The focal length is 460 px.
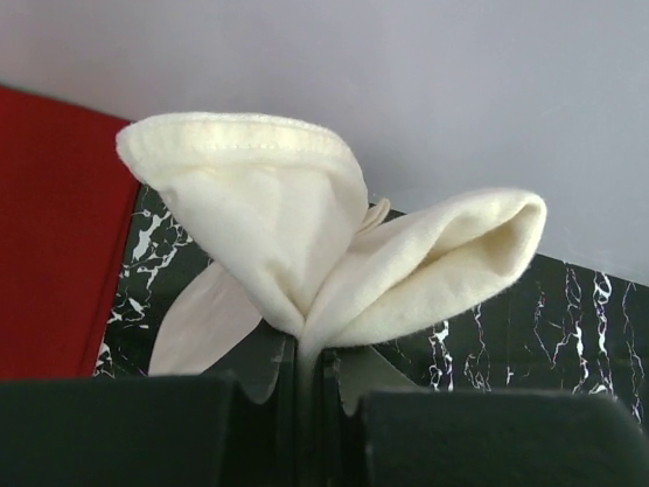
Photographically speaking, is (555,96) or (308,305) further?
(555,96)

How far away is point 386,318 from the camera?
0.099m

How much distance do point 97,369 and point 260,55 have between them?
23.5 centimetres

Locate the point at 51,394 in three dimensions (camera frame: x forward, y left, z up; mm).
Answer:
(34, 21, -11)

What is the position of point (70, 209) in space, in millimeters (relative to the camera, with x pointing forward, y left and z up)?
(318, 180, 24)

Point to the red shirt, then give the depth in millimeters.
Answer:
(25, 235), 303 millimeters

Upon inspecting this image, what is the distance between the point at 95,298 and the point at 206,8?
203 millimetres

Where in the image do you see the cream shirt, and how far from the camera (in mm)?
(280, 216), 118 mm

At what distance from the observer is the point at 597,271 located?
20.23 inches

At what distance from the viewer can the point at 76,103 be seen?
1.103ft

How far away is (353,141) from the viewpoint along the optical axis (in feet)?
1.100

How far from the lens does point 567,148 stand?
303mm

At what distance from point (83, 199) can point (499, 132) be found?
29.1 cm

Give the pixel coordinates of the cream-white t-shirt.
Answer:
[293,235]

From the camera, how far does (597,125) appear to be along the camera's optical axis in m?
0.275

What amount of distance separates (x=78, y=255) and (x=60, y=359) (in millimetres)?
71

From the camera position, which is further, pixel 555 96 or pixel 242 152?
pixel 555 96

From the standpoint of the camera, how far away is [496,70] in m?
0.243

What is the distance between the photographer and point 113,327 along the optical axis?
0.321m

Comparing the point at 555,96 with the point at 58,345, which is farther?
the point at 58,345
